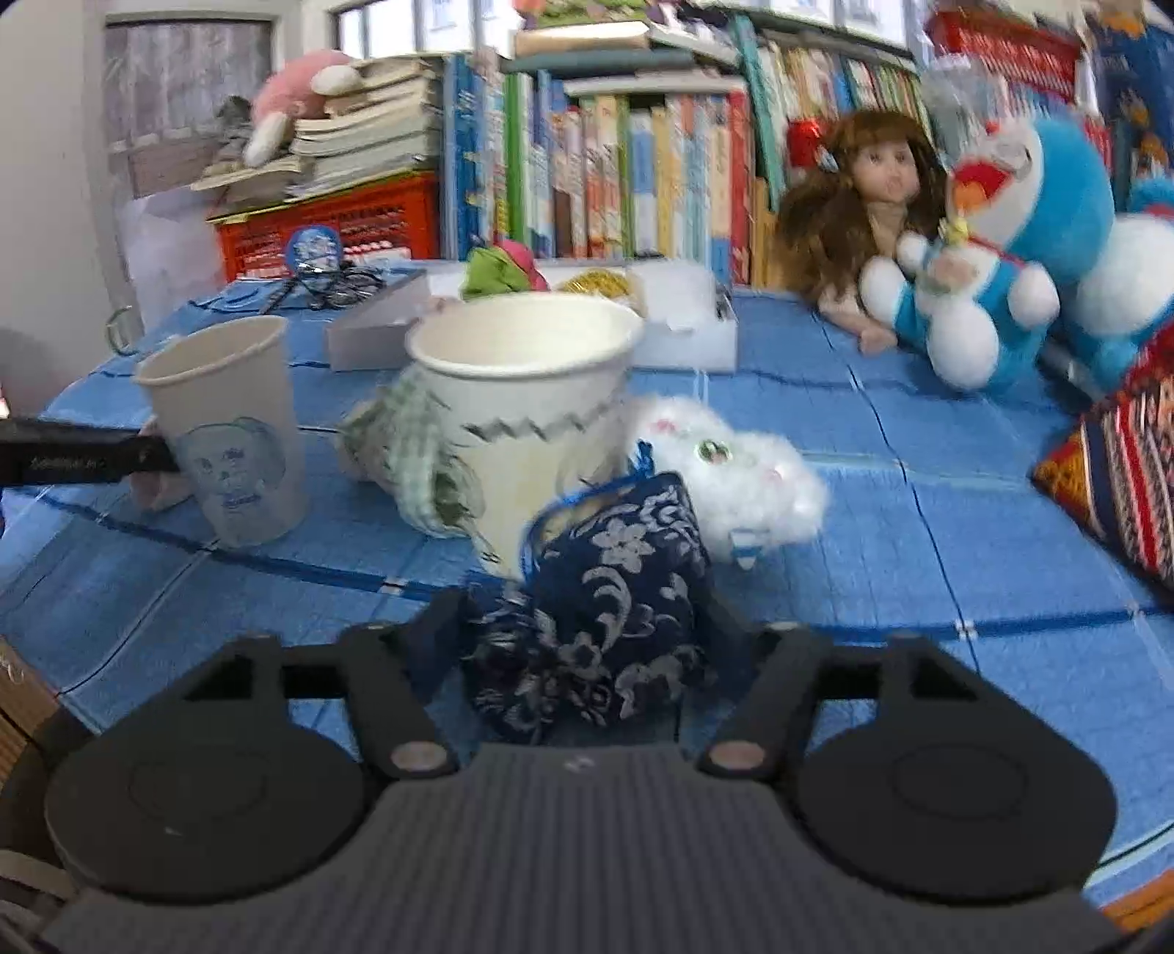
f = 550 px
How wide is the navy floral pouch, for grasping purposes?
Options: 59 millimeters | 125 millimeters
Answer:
59 millimeters
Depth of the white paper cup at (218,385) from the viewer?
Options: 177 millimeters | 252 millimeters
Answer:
177 millimeters
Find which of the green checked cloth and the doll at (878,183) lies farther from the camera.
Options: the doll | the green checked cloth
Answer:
the doll
